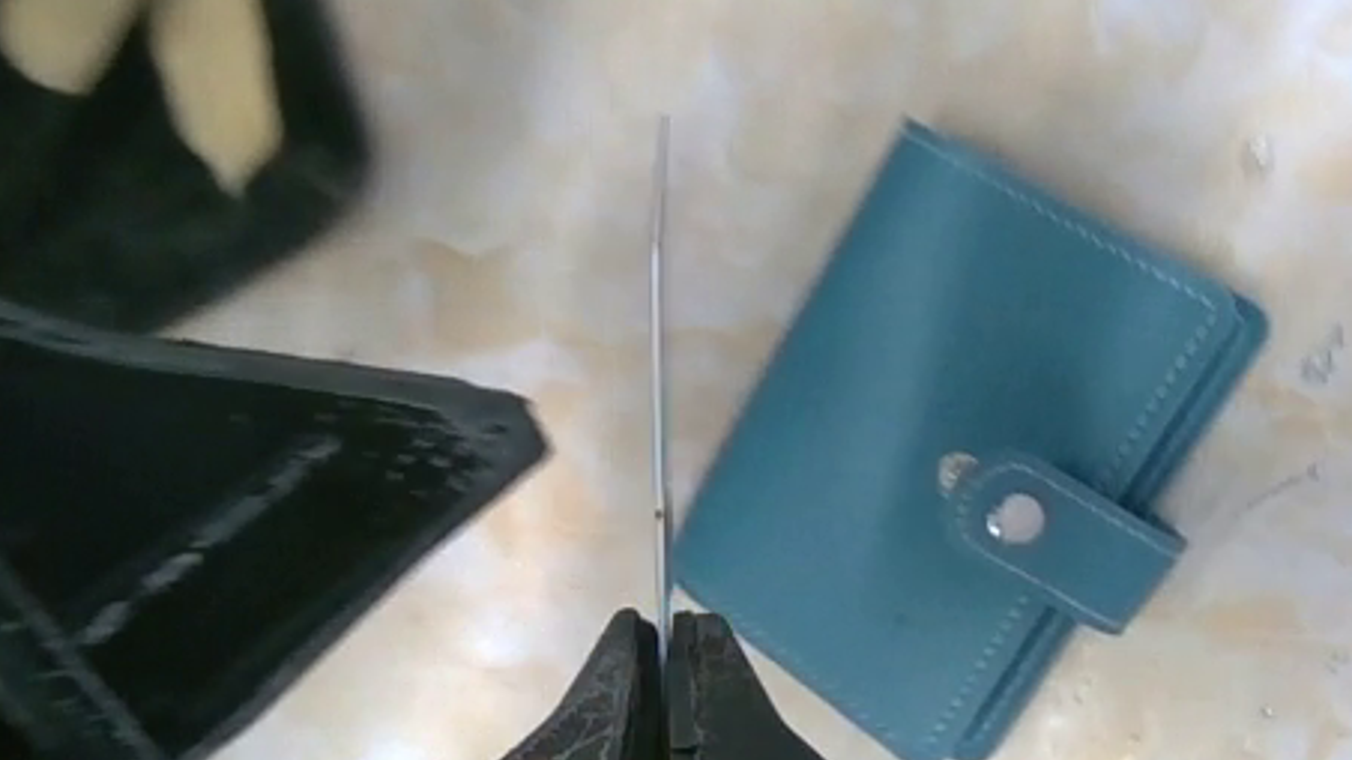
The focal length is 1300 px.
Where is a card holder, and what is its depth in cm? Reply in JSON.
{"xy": [967, 450], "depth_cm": 24.0}
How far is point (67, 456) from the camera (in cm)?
17.8
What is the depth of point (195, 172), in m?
0.343
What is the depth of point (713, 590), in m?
0.266
